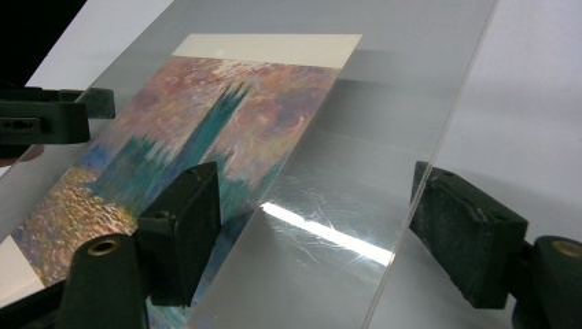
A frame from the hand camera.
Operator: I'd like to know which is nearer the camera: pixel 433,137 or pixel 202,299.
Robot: That would be pixel 202,299.
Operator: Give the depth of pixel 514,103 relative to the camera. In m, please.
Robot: Maybe 0.118 m.
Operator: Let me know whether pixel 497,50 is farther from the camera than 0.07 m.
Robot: yes
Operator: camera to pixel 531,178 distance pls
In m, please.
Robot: Somewhere near 0.106 m.
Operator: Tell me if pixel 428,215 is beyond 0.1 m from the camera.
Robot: no
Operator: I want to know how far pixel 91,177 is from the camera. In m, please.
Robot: The camera is 0.156 m from pixel 91,177.
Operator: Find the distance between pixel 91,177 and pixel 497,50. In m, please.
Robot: Looks like 0.205 m.
